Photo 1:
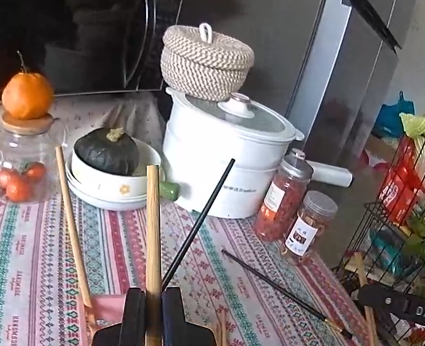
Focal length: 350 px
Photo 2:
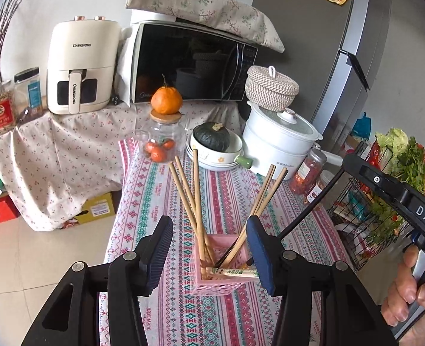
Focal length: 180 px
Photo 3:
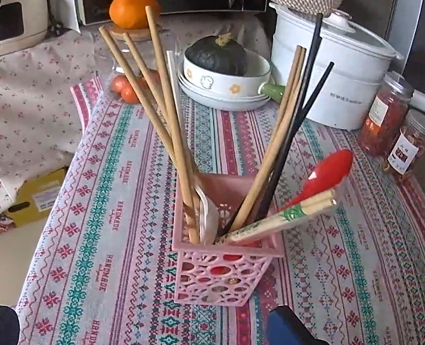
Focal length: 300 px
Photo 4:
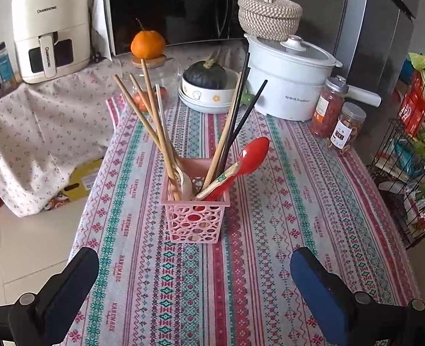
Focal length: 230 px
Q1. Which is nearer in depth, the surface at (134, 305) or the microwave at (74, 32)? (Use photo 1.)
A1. the surface at (134, 305)

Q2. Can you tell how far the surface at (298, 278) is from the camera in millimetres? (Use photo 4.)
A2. 96 millimeters

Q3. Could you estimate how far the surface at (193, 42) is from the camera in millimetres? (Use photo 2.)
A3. 453 millimeters

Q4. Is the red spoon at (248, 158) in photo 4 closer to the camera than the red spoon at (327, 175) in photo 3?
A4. nope

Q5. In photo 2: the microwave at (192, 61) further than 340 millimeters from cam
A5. yep

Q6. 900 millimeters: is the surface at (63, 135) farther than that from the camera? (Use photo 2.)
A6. nope

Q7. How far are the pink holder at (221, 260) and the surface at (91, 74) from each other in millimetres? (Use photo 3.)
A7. 552 millimeters

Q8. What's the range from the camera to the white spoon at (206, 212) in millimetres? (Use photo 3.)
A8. 219 millimeters

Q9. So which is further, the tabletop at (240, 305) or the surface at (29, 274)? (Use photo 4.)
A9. the surface at (29, 274)

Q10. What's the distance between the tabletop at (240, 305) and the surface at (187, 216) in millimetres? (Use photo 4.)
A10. 138 millimeters

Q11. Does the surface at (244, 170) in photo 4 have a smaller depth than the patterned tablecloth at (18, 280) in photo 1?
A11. yep

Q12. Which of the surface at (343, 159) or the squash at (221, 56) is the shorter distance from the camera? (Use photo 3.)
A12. the surface at (343, 159)

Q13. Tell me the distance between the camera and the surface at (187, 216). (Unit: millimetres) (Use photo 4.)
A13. 275 millimeters

